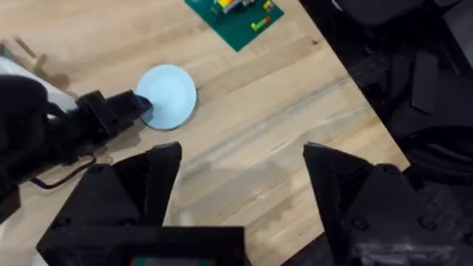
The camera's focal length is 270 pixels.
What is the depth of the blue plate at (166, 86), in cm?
52.3
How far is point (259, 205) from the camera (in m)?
0.482
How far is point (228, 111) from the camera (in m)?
0.520
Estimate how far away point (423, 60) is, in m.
0.953
